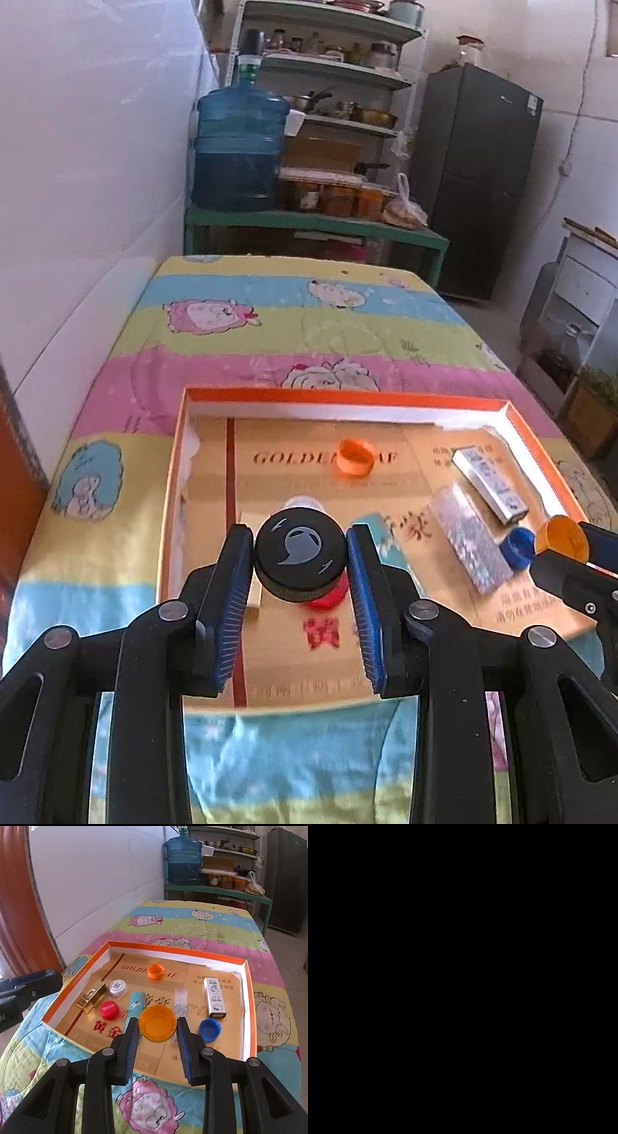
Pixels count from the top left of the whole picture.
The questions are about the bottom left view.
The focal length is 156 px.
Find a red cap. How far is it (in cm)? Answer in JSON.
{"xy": [109, 1009], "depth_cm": 22.3}
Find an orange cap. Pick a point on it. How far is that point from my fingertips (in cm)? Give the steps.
Where the fingertips would meet: at (159, 1024), depth ≈ 12.9 cm
Orange cap: at (157, 1025), depth ≈ 11.8 cm
Ahead = object depth - fingertip depth = 11.8 - 12.9 = -1.1 cm
Right of the fingertips ≈ -0.2 cm
Down from the fingertips ≈ -0.2 cm
Total distance = sqrt(ahead^2 + right^2 + down^2) = sqrt((-1.1)^2 + (-0.2)^2 + (-0.2)^2) = 1.1 cm
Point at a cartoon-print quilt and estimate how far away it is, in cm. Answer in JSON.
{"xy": [185, 926], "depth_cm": 44.1}
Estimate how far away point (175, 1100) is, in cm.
13.9
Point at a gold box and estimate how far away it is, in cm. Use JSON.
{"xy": [91, 998], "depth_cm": 23.5}
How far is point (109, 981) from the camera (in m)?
0.282
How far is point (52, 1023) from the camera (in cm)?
20.7
